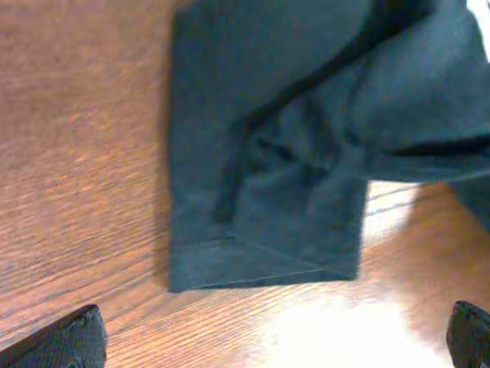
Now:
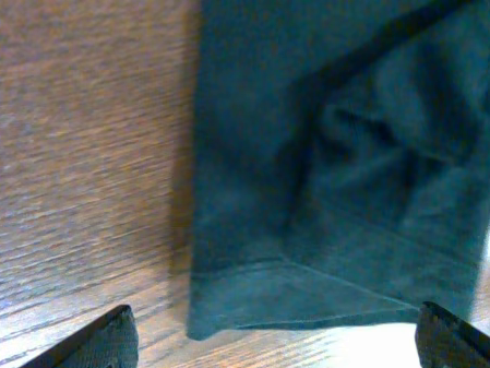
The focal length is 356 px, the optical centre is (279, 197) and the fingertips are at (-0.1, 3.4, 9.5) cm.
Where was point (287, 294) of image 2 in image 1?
[235, 262]
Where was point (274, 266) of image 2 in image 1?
[225, 243]
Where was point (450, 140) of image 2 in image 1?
[325, 156]
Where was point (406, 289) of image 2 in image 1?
[313, 255]
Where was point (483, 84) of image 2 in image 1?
[344, 123]
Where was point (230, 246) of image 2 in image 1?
[195, 229]
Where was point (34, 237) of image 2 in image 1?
[63, 228]
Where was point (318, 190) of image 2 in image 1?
[249, 190]
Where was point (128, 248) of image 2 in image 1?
[126, 234]
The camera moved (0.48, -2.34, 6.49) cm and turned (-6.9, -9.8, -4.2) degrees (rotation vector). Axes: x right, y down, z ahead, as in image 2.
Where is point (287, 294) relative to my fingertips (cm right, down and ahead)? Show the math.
In image 1: (235, 262)
Lens distortion: small
With the camera's turn undone = (235, 262) rotated by (6.9, 9.8, 4.2) degrees = (293, 217)
Disparity in y = 217 - 294 = -77 px
Pixels from centre = 217 - 197 = 20 px
Depth = (focal length * move down - pixels from centre * move ahead) / disparity = (356 * (-2.34) - 20 * 6.49) / (-77) = (-833.04 - 129.8) / (-77) = -962.84 / (-77) = 12.5 cm
Right of the camera = (x - centre x) * depth / focal length = (287 - 279) * 12.5 / 356 = 0.3 cm
Down from the camera = (y - centre y) * depth / focal length = (294 - 197) * 12.5 / 356 = 3.4 cm
From the fingertips = (right, down, depth) - fingertips = (0.3, 3.4, 12.5) - (-0.1, 3.4, 9.5) = (0.4, 0.0, 3.0) cm
Would the fingertips close on that exact spot? no
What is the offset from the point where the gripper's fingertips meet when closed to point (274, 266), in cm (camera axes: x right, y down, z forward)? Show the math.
In image 1: (225, 243)
Lens distortion: small
With the camera's turn undone = (225, 243) rotated by (6.9, 9.8, 4.2) degrees = (285, 198)
Disparity in y = 198 - 266 = -68 px
Pixels from centre = 198 - 197 = 1 px
Depth = (focal length * move down - pixels from centre * move ahead) / disparity = (356 * (-2.34) - 1 * 6.49) / (-68) = (-833.04 - 6.49) / (-68) = -839.53 / (-68) = 12.3 cm
Right of the camera = (x - centre x) * depth / focal length = (274 - 279) * 12.3 / 356 = -0.2 cm
Down from the camera = (y - centre y) * depth / focal length = (266 - 197) * 12.3 / 356 = 2.4 cm
From the fingertips = (right, down, depth) - fingertips = (-0.2, 2.4, 12.3) - (-0.1, 3.4, 9.5) = (-0.1, -1.0, 2.8) cm
Would the fingertips close on that exact spot? no
